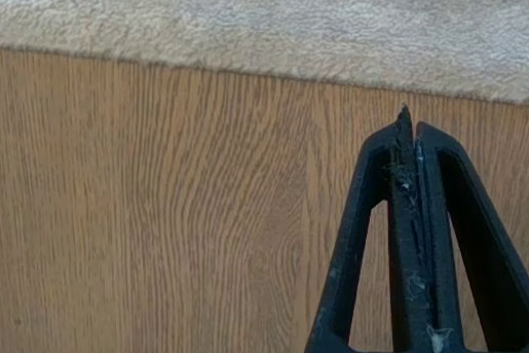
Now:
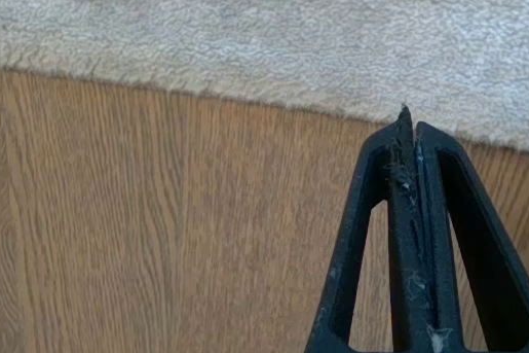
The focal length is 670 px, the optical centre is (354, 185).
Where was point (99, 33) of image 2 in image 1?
[429, 43]
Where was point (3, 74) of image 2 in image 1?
[316, 86]
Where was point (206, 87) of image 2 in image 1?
out of view
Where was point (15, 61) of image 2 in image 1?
[337, 72]
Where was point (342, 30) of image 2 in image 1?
out of view
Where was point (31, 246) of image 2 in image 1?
[315, 259]
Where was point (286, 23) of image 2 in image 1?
out of view
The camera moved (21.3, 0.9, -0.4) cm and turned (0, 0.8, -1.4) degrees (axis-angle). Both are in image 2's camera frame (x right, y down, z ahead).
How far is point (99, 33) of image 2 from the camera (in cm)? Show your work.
In image 1: (429, 43)
Lens distortion: small
With the camera's turn undone = (429, 43) rotated by (0, -0.8, 1.4) degrees = (423, 45)
Disparity in x = 423 - 99 = 324 px
Pixels from centre = 423 - 354 = 69 px
Depth = (focal length * move right - pixels from centre * move ahead) / disparity = (670 * 21.3 - 69 * (-0.4)) / 324 = (14271 - (-27.6)) / 324 = 14298.6 / 324 = 44.1 cm
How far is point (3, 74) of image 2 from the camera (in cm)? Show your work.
In image 1: (316, 86)
Lens distortion: small
With the camera's turn undone = (316, 86) rotated by (0, -0.8, 1.4) degrees = (309, 85)
Disparity in x = 309 - 3 = 306 px
Pixels from centre = 309 - 354 = -45 px
Depth = (focal length * move right - pixels from centre * move ahead) / disparity = (670 * 21.3 - (-45) * (-0.4)) / 306 = (14271 - 18) / 306 = 14253 / 306 = 46.6 cm
